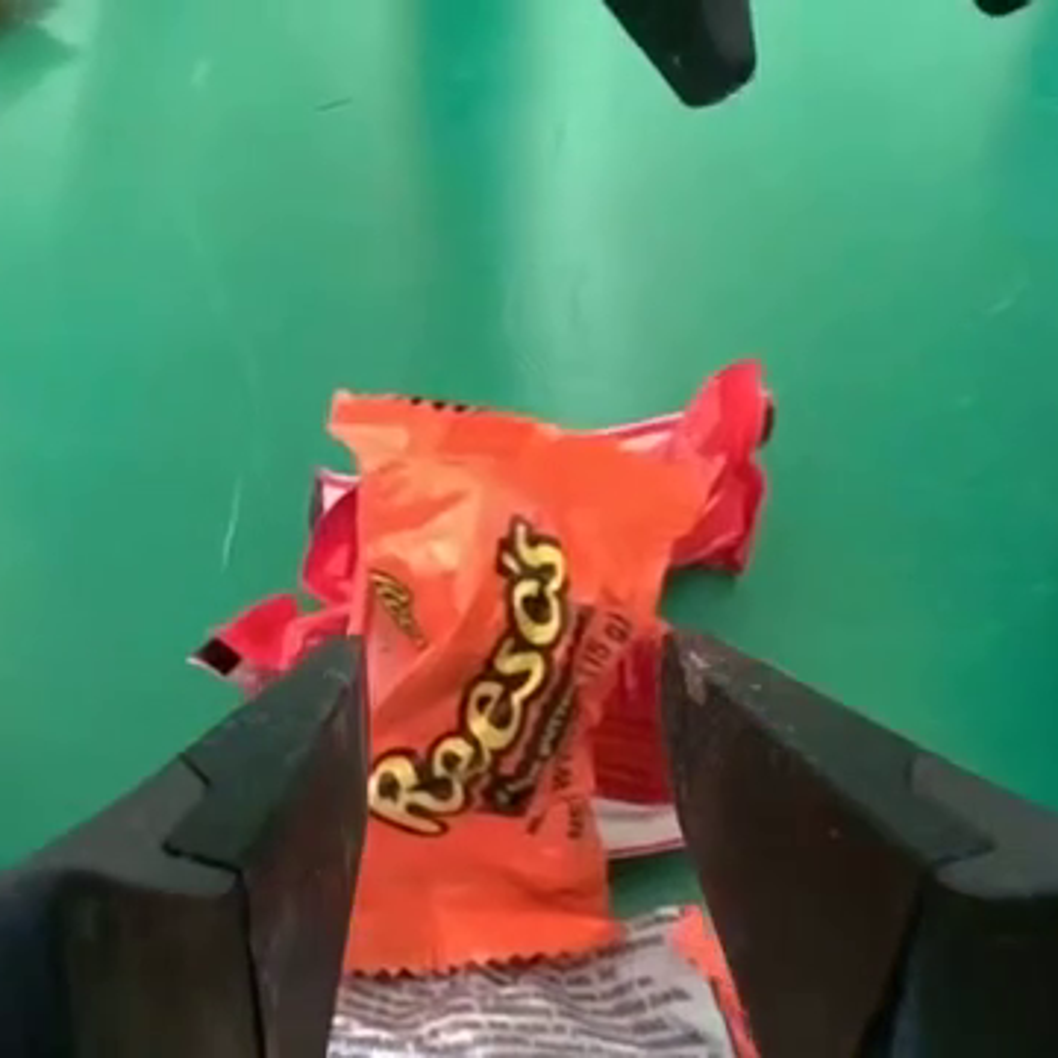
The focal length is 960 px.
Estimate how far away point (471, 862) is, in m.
0.115
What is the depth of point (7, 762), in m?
0.160
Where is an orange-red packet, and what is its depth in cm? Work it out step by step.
Location: (521, 518)
Edges: (517, 419), (535, 956)
Size in pixels = √((535 - 517)² + (956 - 419)²) = 537 px
Real size ≈ 6.7 cm
Depth = focal length · real size / size in pixels = 960 · 6.7 / 537 = 12.0 cm
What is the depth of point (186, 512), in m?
0.188
